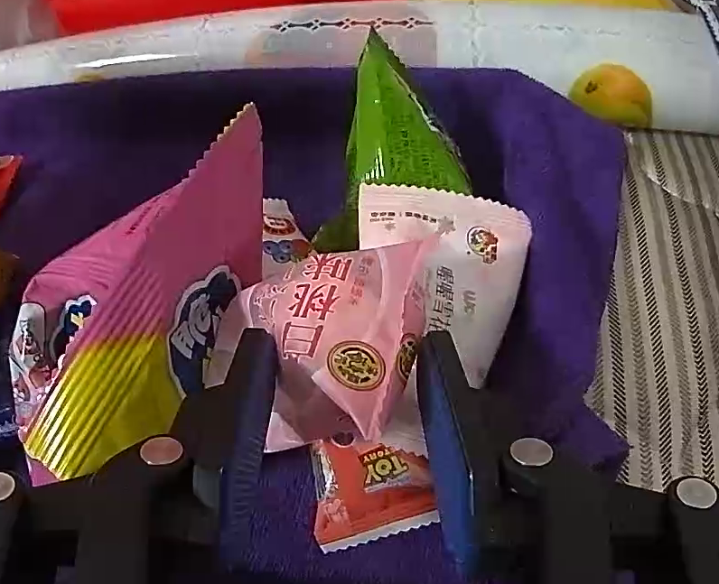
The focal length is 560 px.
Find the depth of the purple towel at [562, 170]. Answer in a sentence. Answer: The purple towel at [562, 170] sits about 0.182 meters away.
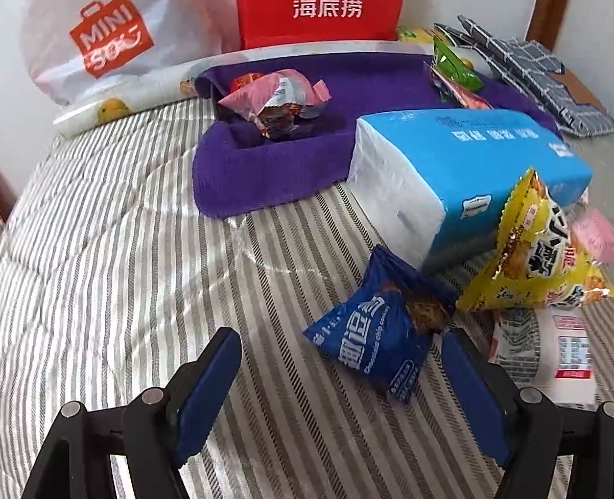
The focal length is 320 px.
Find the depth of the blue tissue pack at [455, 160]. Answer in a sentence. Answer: The blue tissue pack at [455, 160] sits about 0.134 meters away.
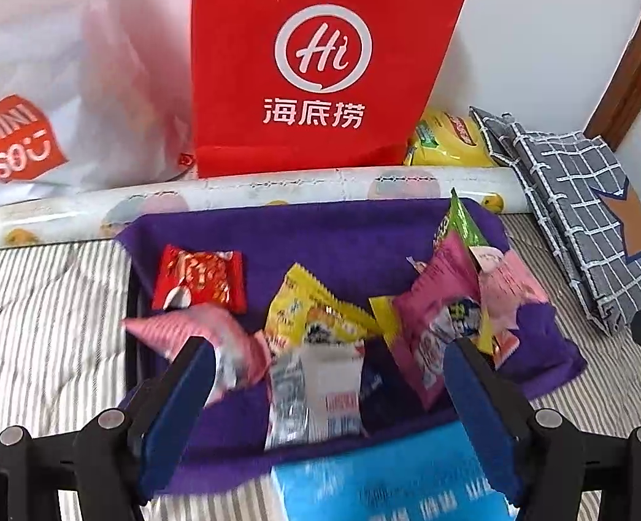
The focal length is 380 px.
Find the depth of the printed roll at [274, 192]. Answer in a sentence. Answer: The printed roll at [274, 192] sits about 0.325 meters away.
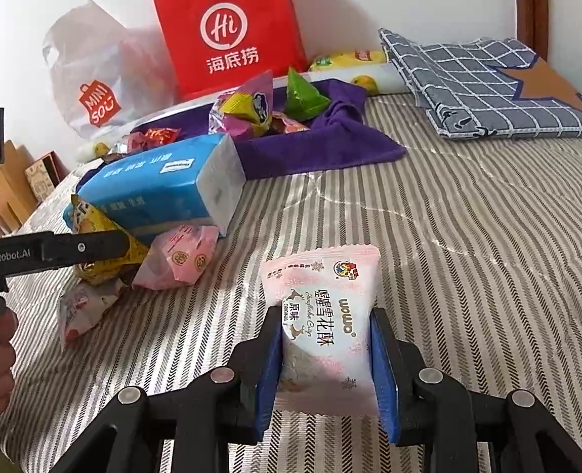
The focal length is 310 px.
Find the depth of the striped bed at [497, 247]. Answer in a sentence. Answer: The striped bed at [497, 247] sits about 0.164 meters away.
